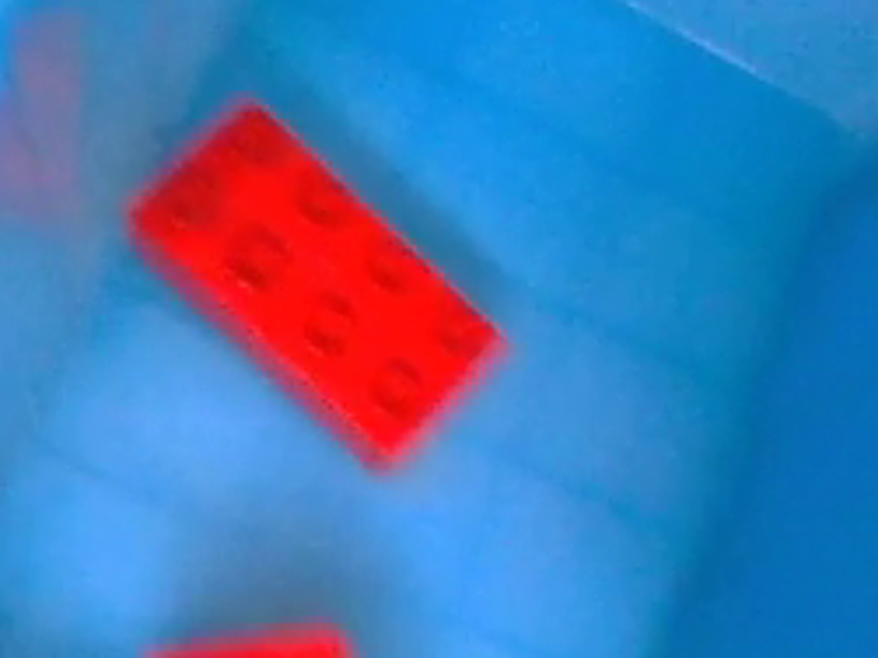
Should the red lego at (250, 225) be moved right or left so that it lands in the horizontal middle of the photo? right
Does the red lego at (250, 225) have a width larger than 6 cm? No.
